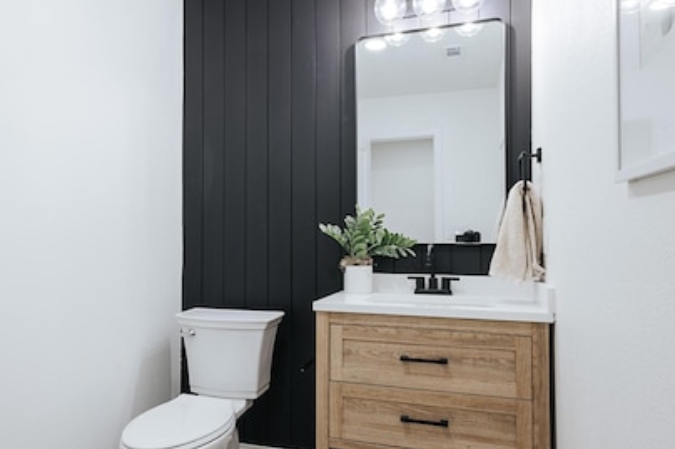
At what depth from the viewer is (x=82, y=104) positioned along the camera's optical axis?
6.43 feet

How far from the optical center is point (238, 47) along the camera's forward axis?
101 inches

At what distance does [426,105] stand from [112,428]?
1906mm

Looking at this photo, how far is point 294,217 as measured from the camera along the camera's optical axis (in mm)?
2441

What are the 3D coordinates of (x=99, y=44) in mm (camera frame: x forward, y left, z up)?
(2054, 973, 735)

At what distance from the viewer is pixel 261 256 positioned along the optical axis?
8.14 ft

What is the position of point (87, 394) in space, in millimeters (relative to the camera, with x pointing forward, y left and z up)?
(1940, 976, -665)

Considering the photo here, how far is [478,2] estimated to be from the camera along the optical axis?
2213 millimetres

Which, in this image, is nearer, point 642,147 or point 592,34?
point 642,147

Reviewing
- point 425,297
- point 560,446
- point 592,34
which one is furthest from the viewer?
point 425,297

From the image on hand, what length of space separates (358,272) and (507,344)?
0.70 m

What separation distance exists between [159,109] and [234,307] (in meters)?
1.03

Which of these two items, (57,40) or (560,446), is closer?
(560,446)

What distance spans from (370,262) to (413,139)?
579 millimetres

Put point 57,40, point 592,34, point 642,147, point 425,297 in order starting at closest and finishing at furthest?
point 642,147
point 592,34
point 57,40
point 425,297

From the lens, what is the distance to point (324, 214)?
94.4 inches

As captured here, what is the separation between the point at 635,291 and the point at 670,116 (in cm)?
29

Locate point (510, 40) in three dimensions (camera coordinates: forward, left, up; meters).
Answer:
(2.22, -0.70, 0.76)

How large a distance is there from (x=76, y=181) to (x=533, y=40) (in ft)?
6.17

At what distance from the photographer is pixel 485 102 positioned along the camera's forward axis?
2237 millimetres

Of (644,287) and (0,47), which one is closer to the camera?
(644,287)

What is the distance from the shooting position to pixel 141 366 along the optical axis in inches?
89.6

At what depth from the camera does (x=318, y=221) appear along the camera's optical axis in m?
2.41
